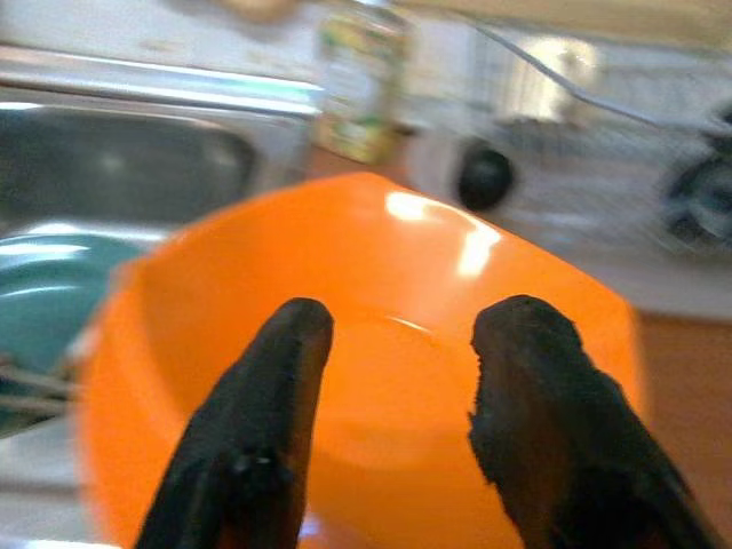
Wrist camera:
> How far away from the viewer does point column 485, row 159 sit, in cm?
approx. 32.8cm
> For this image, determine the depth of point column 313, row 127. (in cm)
approx. 48.8cm
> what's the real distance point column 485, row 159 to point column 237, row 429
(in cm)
approx. 30.2cm
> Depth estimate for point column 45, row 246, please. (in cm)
approx. 39.2cm
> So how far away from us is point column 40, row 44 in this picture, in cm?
approx. 52.6cm
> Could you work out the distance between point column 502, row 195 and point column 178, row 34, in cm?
approx. 41.3cm
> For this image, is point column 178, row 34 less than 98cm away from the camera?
yes
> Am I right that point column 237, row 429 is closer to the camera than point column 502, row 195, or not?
yes
